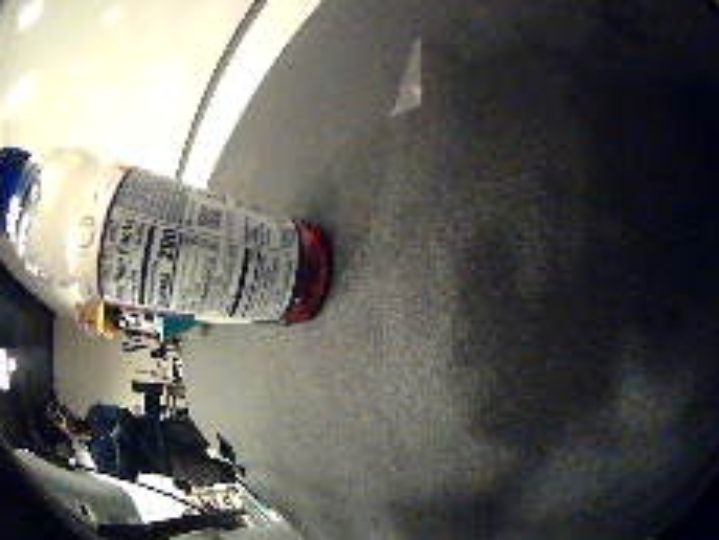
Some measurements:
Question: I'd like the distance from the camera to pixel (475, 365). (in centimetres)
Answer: 7.5

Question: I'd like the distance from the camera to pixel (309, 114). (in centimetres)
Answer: 20.7

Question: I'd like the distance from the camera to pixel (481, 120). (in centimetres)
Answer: 7.8

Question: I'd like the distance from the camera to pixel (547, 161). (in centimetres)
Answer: 6.0

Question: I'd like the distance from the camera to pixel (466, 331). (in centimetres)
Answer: 7.9

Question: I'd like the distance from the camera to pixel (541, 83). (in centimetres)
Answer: 5.8

